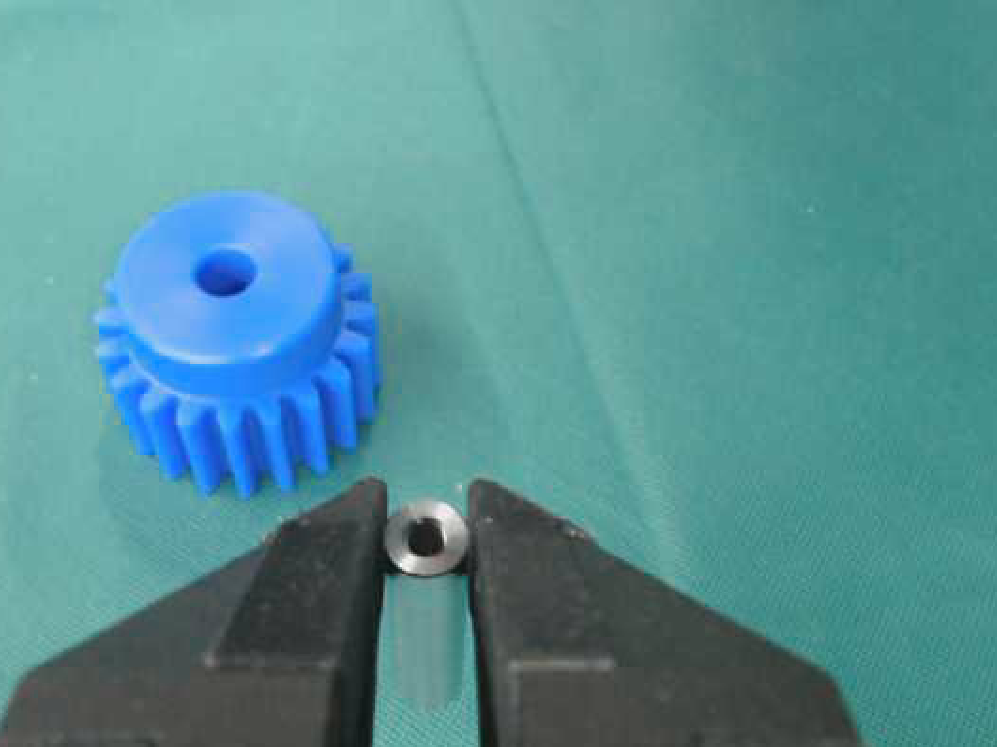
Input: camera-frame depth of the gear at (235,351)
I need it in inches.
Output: 10.2 inches
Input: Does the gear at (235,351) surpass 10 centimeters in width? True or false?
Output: False
